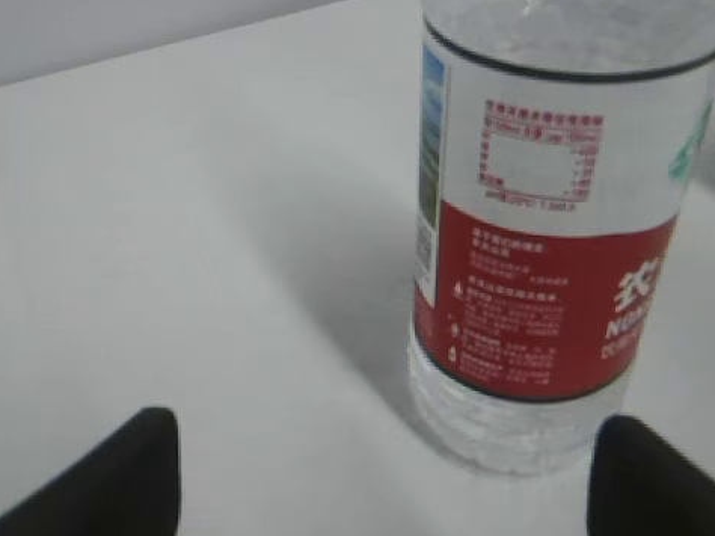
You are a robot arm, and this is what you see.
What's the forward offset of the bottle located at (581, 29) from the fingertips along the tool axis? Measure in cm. 3cm
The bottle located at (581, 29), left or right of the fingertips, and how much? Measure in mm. right 31mm
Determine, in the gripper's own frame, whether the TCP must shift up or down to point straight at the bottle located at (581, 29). up
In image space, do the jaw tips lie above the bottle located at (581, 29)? no
